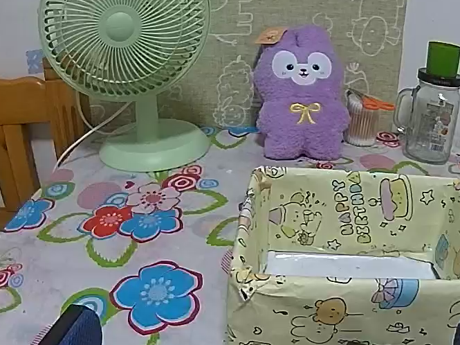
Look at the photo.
- Is the purple plush toy at <304, 117> most distant from the right or left edge of the photo?
- Left
- Which half of the picture would contain the purple plush toy at <304, 117>, left or right, after a flip that keeps the left and right edges where they are?
- Right
